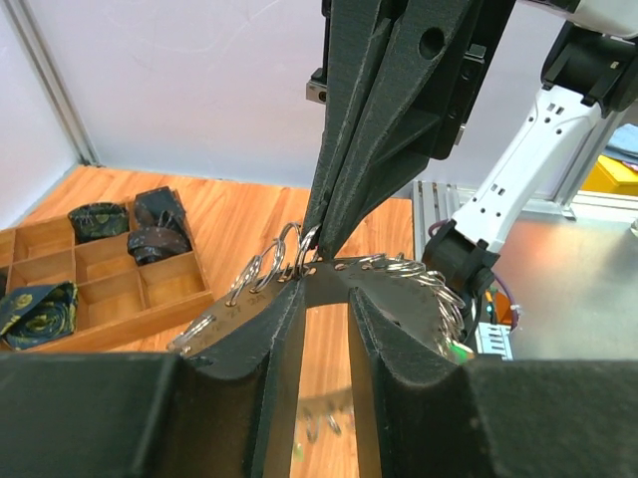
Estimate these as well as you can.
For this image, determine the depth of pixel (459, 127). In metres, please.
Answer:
0.171 m
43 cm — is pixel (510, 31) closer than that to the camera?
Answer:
no
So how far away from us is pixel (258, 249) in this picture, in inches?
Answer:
26.3 in
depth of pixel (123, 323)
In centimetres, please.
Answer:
50.4 cm
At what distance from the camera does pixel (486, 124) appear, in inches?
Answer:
28.2 in
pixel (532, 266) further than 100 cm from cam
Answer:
no
